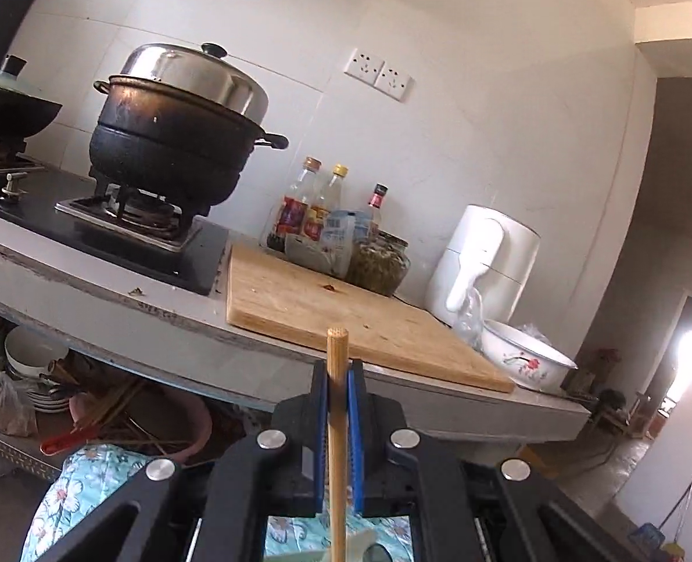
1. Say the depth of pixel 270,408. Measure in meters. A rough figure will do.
0.37 meters
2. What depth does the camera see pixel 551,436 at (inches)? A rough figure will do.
22 inches
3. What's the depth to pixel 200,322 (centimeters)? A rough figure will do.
32 centimeters
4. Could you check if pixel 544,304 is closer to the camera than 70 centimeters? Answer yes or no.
no
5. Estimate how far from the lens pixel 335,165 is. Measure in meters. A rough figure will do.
0.88 meters
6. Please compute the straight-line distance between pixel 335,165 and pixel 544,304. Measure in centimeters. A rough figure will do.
95 centimeters
